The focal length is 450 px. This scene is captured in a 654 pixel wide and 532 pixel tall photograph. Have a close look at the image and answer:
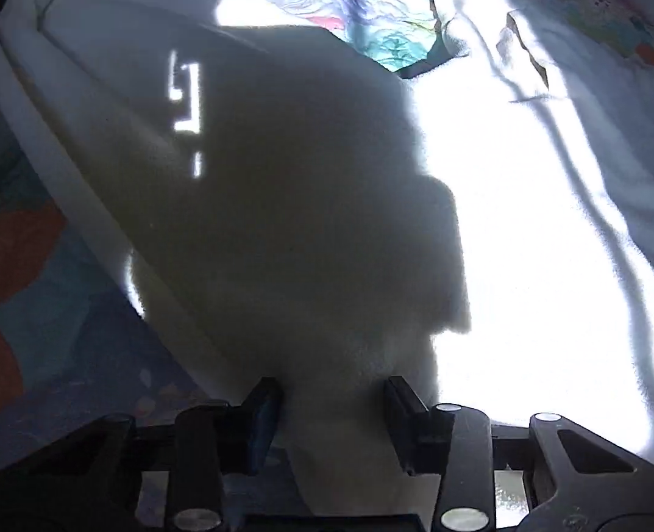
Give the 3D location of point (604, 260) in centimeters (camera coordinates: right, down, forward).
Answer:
(16.3, -0.4, 23.2)

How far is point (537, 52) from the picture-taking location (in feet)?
1.18

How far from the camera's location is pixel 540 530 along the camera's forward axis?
0.05 metres

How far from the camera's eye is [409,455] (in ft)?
0.33

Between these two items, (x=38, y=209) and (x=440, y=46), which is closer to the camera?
(x=38, y=209)

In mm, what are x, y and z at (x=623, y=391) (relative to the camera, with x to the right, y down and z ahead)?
(146, 61, 183)

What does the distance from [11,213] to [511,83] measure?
0.38 meters

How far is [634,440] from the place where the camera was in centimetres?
16.8

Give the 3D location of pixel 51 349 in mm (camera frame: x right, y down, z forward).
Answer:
(-127, 37, 180)

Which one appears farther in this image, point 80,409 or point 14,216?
point 14,216

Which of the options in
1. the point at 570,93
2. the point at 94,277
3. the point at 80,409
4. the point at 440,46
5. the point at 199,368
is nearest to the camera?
the point at 199,368

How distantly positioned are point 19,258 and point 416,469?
0.724 ft

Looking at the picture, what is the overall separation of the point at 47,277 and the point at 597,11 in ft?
2.60

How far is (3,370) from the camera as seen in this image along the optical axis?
170 millimetres

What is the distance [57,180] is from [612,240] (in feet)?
0.95

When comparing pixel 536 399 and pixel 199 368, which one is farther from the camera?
pixel 536 399

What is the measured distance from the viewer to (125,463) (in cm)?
7.2

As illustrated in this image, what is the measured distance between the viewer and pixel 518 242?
229 millimetres

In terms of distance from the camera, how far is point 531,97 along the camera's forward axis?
321mm

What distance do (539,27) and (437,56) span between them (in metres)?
0.14

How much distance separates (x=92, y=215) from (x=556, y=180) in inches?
10.30

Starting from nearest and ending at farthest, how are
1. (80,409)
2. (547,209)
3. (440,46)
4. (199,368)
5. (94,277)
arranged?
(199,368) → (80,409) → (94,277) → (547,209) → (440,46)

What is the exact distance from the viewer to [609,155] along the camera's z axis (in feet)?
0.95
